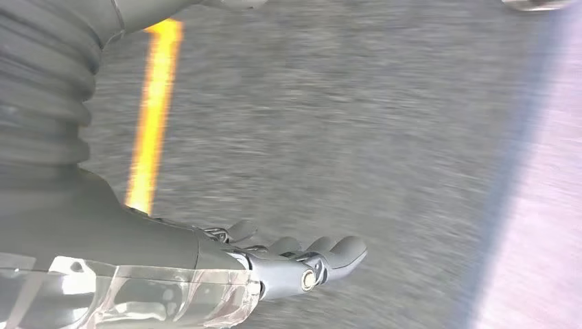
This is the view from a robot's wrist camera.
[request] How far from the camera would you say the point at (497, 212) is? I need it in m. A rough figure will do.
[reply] 0.45 meters.
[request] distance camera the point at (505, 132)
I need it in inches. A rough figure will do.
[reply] 18 inches.
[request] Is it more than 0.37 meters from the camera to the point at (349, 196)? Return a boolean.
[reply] True
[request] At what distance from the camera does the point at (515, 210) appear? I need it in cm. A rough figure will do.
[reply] 45 centimeters.
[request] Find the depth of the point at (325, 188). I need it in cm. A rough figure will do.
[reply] 49 centimeters.
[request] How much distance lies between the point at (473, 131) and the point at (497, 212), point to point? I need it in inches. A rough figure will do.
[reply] 5 inches.
